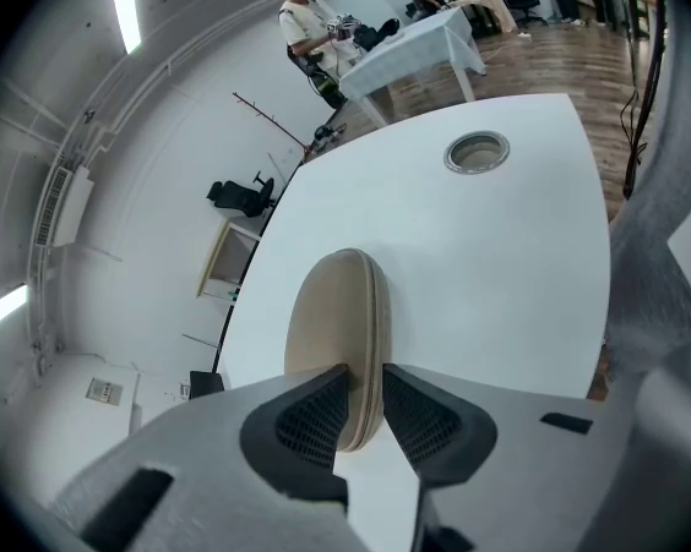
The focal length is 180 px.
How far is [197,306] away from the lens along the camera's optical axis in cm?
272.2

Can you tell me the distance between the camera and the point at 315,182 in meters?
0.379

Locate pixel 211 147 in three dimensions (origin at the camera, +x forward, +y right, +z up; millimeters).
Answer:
(2232, -2134, 1977)

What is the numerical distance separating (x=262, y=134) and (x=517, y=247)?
3801mm

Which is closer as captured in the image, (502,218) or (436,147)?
(502,218)

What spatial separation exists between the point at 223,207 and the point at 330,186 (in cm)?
288.1

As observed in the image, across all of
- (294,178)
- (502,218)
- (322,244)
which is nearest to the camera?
(502,218)

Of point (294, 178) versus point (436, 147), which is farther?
point (294, 178)

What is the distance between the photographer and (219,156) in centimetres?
236.1

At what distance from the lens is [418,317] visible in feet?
0.489

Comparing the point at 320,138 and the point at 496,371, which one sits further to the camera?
the point at 320,138

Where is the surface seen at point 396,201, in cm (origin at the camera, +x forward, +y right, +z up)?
(20.8, 6.0, 9.1)

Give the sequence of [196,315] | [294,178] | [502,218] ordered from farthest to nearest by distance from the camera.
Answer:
1. [196,315]
2. [294,178]
3. [502,218]

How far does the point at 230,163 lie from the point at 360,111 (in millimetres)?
2253

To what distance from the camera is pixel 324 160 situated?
1.295ft

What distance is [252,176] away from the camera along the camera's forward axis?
2.781 meters

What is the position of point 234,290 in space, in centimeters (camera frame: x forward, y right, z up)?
(308.9, -198.0, -26.0)

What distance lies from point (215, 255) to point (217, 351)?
2164 millimetres

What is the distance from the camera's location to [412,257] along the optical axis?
0.171 metres

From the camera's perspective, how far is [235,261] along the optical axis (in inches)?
118.60

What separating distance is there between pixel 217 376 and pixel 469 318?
54.1 centimetres

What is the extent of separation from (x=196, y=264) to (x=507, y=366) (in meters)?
3.573

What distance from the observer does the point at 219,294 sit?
2942 millimetres
